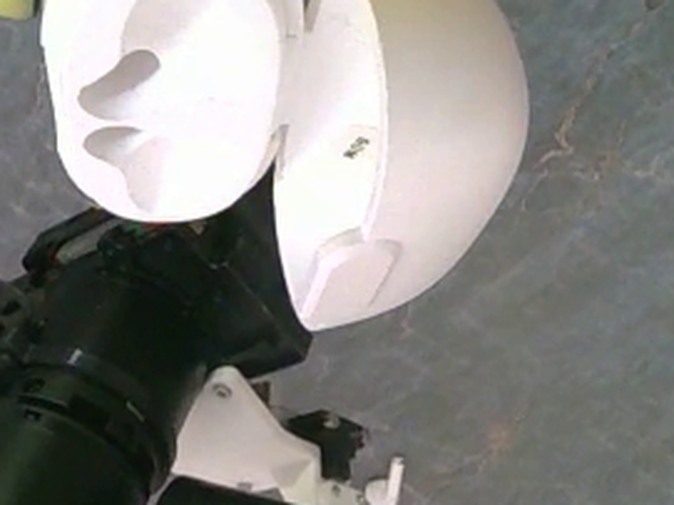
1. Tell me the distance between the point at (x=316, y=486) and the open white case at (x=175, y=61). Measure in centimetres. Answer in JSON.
{"value_cm": 26.8}
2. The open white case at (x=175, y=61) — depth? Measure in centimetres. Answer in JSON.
{"value_cm": 7.9}
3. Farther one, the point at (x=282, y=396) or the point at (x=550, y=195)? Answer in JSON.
{"value": "point at (x=282, y=396)"}
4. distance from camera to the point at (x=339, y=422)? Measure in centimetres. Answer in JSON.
{"value_cm": 35.3}
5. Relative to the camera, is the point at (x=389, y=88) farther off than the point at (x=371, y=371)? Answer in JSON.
{"value": false}
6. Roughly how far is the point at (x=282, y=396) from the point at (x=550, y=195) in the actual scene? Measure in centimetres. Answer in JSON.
{"value_cm": 16.3}
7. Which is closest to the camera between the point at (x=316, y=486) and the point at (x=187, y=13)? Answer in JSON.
{"value": "point at (x=187, y=13)"}
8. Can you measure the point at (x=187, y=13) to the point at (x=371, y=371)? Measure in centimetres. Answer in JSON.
{"value_cm": 37.1}
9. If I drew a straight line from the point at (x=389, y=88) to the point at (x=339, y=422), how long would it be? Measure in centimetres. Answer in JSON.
{"value_cm": 29.4}
